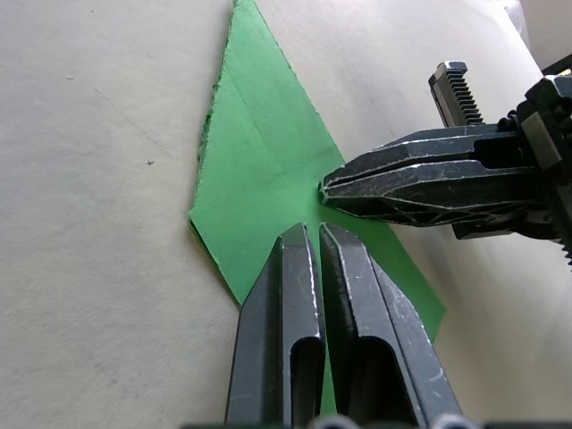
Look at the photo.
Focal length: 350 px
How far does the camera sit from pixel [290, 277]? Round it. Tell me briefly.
Approximately 3 inches.
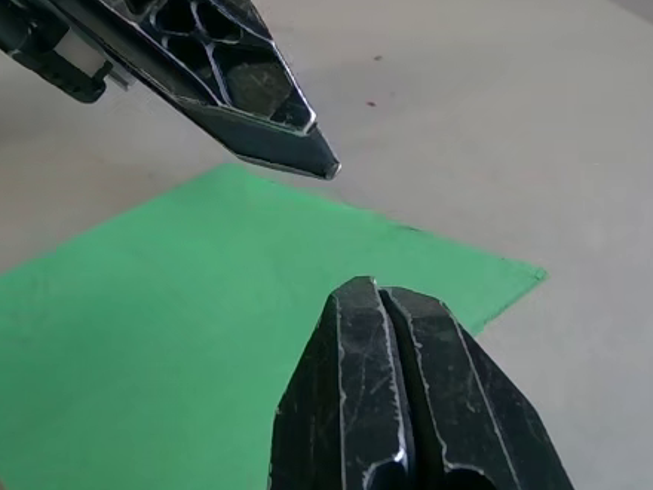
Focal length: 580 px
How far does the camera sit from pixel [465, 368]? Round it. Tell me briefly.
Approximately 3 inches.
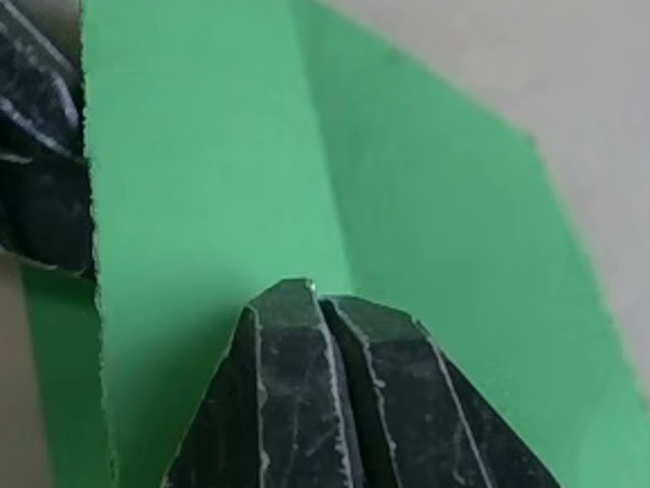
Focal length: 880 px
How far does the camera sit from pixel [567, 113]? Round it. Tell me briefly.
Approximately 7 inches.
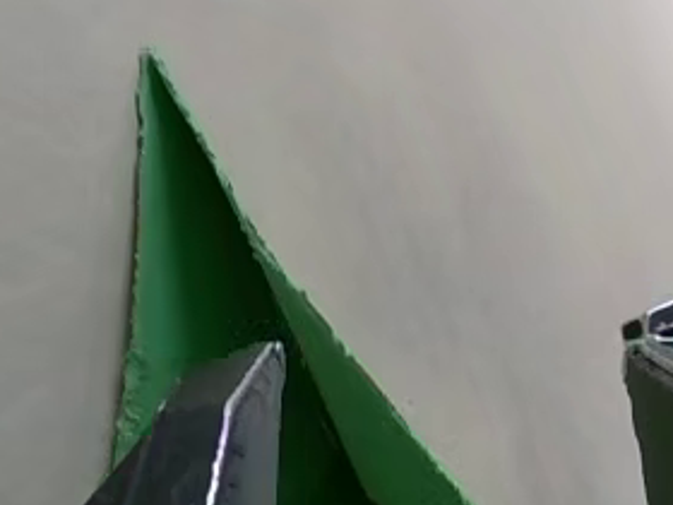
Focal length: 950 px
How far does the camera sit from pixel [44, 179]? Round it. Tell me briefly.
Approximately 5 inches.
